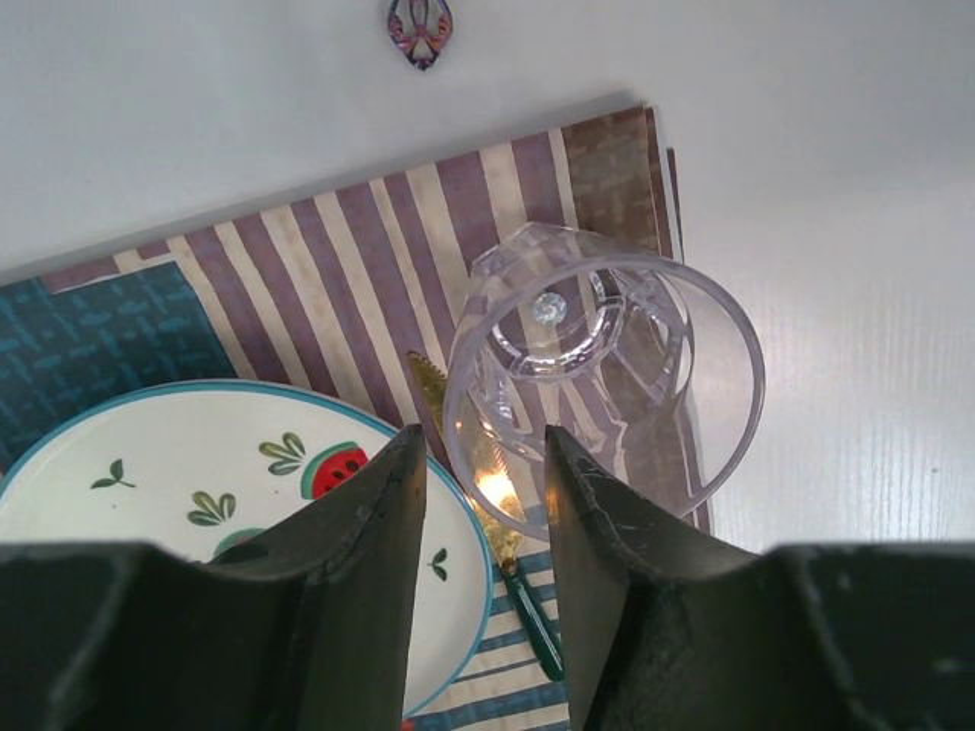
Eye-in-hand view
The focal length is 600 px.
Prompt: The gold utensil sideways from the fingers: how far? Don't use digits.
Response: right three centimetres

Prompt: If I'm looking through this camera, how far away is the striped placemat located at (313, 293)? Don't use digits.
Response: twenty-two centimetres

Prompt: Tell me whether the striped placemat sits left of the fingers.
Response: yes

